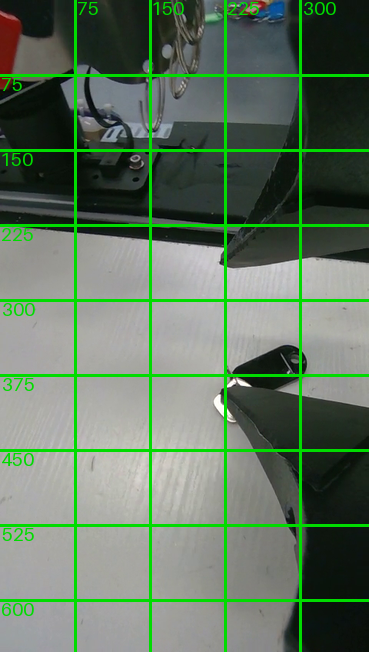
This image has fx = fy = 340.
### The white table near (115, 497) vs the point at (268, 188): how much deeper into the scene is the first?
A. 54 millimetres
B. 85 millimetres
B. 85 millimetres

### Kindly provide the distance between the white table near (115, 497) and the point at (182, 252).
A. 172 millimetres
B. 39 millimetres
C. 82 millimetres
A. 172 millimetres

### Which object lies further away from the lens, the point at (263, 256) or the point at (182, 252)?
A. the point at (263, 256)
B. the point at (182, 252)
B. the point at (182, 252)

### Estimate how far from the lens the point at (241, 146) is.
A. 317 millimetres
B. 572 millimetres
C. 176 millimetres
A. 317 millimetres

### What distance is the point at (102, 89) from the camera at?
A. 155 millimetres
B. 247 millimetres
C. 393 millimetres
C. 393 millimetres

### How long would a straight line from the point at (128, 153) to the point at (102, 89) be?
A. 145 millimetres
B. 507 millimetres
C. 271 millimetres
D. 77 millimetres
A. 145 millimetres

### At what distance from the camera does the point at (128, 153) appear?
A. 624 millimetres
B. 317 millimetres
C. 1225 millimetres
B. 317 millimetres

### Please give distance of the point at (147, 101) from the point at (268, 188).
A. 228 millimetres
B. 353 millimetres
B. 353 millimetres

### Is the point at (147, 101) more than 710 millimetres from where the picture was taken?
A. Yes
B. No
B. No

